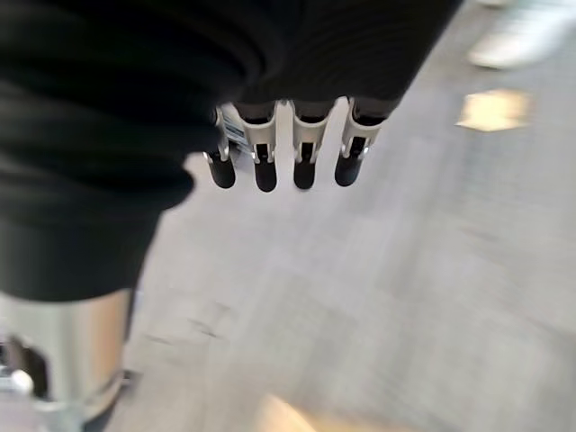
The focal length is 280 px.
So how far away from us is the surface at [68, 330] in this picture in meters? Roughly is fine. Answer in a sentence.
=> From the viewpoint of this photo, the surface at [68, 330] is 0.10 m away.
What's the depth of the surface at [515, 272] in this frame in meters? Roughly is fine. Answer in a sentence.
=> As far as I can tell, the surface at [515, 272] is 0.54 m from the camera.
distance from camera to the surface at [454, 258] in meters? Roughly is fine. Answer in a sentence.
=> The camera is separated from the surface at [454, 258] by 0.58 m.
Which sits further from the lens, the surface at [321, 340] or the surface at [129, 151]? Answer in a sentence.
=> Checking the surface at [129, 151] against the surface at [321, 340], the farther from the camera turns out to be the surface at [321, 340].
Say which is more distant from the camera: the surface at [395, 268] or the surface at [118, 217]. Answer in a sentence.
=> In terms of distance to the camera, between the surface at [395, 268] and the surface at [118, 217] the larger belongs to the surface at [395, 268].
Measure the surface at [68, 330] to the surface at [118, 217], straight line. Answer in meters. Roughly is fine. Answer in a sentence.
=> Taking depth into account, the surface at [68, 330] and the surface at [118, 217] are 0.05 m apart.
